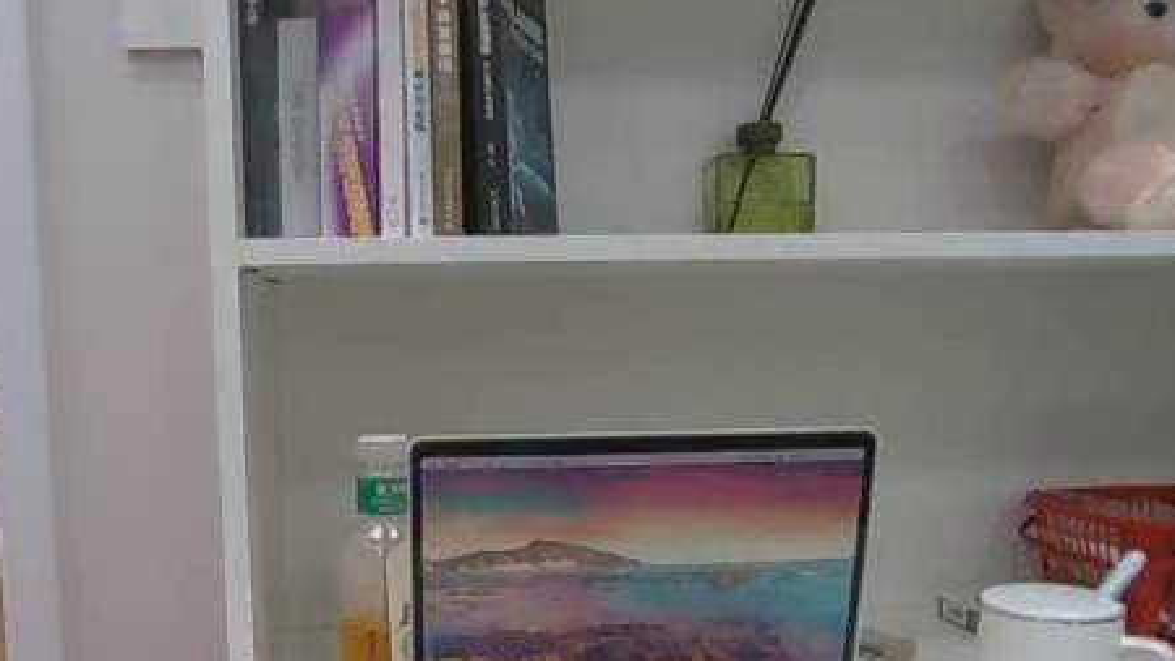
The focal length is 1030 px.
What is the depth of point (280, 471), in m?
0.916
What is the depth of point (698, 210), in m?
0.926
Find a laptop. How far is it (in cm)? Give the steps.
Position in the image: (638, 604)
Endpoints: (414, 587), (860, 580)
Size in pixels = sqrt((860 - 414)**2 + (587 - 580)**2) = 446 px
Physical size ~ 28.4 cm
Distance = focal length * physical size / size in pixels = 1030 * 28.4 / 446 = 65.6 cm
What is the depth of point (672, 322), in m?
0.937
